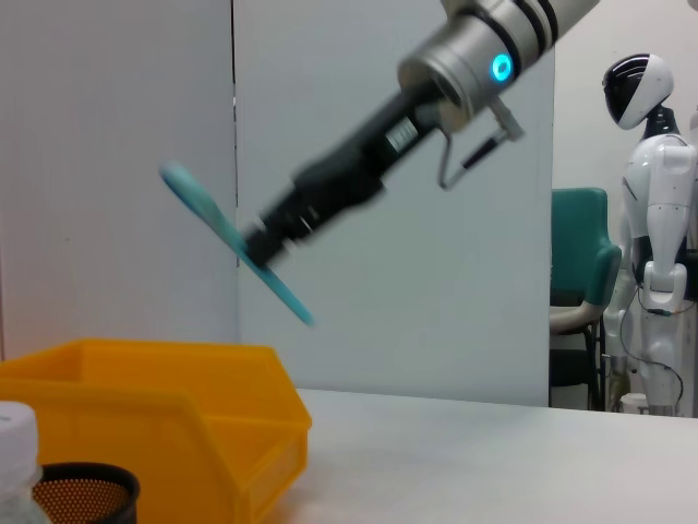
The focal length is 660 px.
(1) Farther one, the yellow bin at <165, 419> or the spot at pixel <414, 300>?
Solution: The spot at pixel <414, 300>
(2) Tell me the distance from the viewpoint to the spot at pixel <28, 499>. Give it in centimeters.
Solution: ~18 centimeters
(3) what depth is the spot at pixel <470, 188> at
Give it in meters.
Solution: ~0.80 meters
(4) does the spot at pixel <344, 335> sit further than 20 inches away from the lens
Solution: Yep
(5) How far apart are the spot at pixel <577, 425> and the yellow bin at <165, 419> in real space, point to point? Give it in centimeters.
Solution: ~47 centimeters
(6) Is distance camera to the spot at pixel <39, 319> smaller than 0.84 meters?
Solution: Yep
